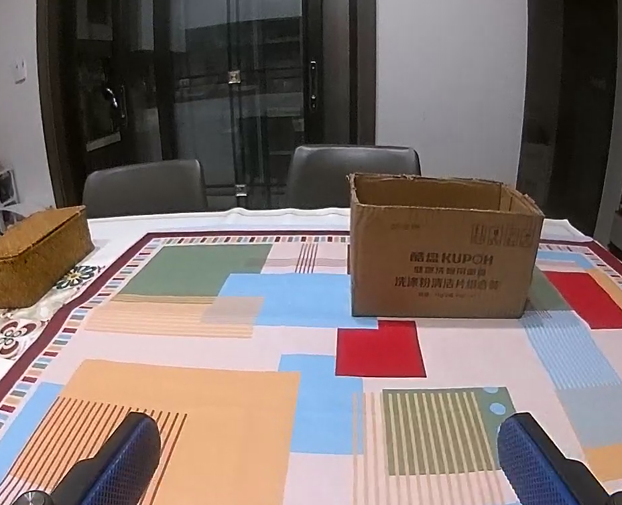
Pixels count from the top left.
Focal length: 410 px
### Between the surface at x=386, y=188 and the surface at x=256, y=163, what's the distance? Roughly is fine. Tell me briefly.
That's roughly 128 cm.

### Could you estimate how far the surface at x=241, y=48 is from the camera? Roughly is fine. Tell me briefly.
The surface at x=241, y=48 sits about 157 cm away.

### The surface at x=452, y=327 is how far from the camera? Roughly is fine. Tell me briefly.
It's 48 cm away.

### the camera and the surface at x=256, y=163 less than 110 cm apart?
no

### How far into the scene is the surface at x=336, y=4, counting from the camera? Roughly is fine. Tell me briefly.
145 cm from the camera.

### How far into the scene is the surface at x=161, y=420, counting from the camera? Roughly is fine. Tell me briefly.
Approximately 35 cm.

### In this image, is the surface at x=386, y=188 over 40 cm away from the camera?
yes

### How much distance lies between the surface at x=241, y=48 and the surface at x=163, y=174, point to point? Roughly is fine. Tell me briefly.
Straight line: 85 cm.

